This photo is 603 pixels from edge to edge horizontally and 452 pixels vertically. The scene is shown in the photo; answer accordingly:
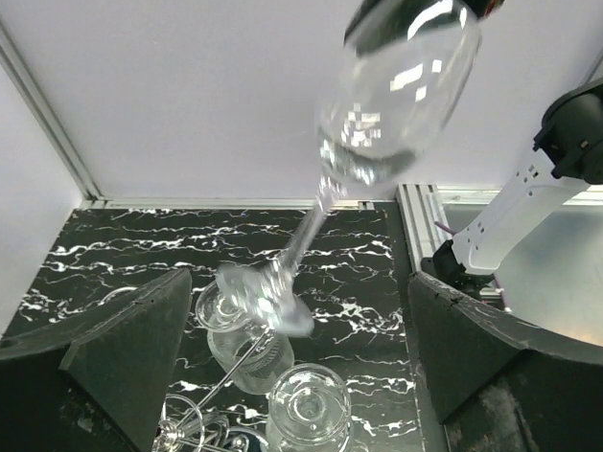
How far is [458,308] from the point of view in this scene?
4.01 inches

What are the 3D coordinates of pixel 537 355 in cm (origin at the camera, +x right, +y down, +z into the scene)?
(4.4, 2.4, 6.8)

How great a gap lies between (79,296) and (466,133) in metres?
0.83

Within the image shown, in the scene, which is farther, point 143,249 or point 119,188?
point 119,188

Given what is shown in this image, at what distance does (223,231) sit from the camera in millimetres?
798

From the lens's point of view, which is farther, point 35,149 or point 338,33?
point 35,149

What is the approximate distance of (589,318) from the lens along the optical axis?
0.66m

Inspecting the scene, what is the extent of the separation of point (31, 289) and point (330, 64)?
0.70 metres

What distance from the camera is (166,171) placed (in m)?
0.86

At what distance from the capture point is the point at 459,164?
0.83m

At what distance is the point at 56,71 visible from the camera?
0.68 meters

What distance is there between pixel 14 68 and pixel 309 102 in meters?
0.53

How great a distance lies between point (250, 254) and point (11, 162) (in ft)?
1.52

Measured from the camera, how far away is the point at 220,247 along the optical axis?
76.9cm

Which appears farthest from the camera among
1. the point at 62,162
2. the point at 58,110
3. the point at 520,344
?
the point at 62,162

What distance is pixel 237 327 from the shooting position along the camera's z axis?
0.30 metres

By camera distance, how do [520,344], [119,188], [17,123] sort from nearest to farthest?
[520,344], [17,123], [119,188]

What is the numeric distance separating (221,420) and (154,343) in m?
0.50

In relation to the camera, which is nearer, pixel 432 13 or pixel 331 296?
pixel 432 13

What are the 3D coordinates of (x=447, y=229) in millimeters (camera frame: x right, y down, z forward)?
(306, 7, 784)

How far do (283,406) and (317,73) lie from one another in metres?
0.58

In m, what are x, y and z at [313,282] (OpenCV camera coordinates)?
(0.022, 0.109, 0.712)

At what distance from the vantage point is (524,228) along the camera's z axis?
493 millimetres
